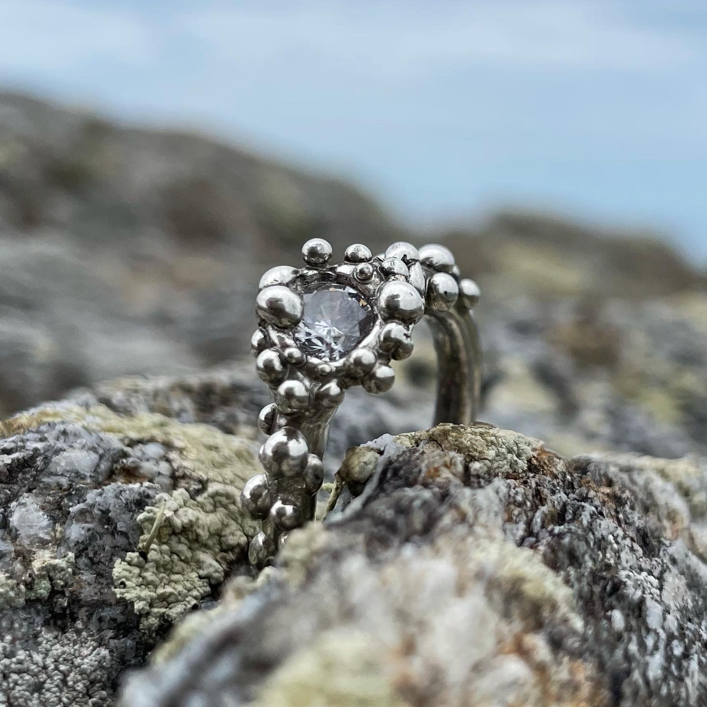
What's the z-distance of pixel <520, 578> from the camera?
Looks like 0.056m.
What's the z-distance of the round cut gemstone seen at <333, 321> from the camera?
Looks like 0.069m.
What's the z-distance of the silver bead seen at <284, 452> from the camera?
Looks like 0.066m.
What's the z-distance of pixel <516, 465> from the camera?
Looks like 0.063m.
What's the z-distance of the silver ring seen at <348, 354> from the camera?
Looks like 0.068m.
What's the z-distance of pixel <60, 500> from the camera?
Looks like 0.066m.
